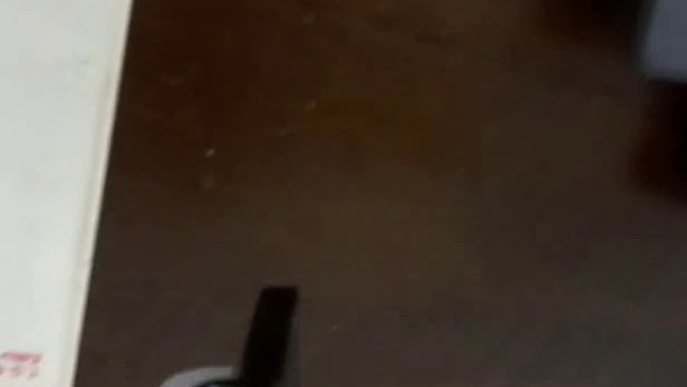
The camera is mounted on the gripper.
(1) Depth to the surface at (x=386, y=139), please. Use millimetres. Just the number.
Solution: 210
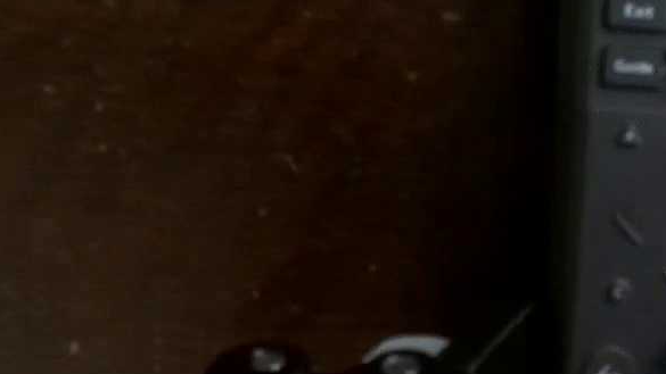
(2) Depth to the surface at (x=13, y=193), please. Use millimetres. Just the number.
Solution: 147
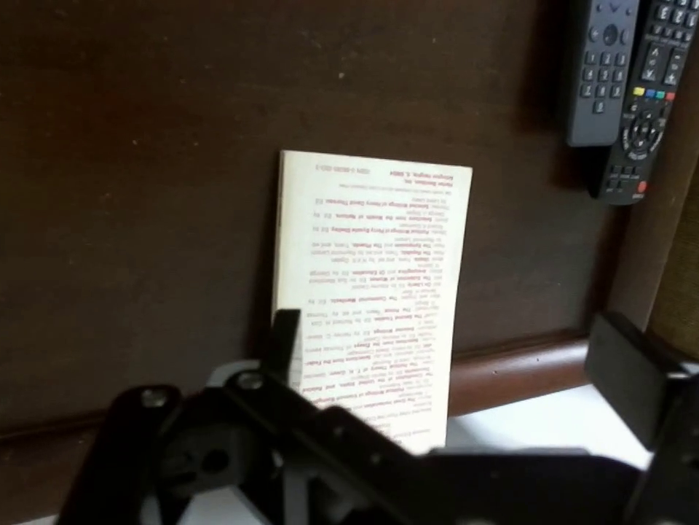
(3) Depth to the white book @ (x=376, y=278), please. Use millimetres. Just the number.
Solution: 320
